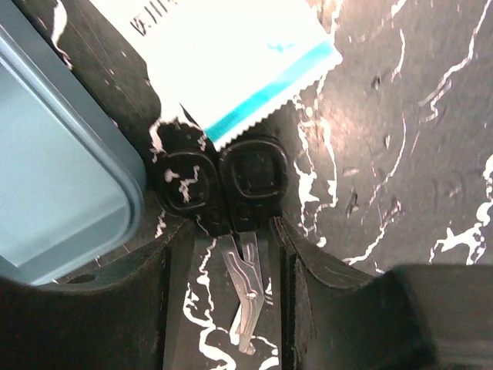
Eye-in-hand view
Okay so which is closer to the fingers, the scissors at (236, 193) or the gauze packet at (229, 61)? The scissors
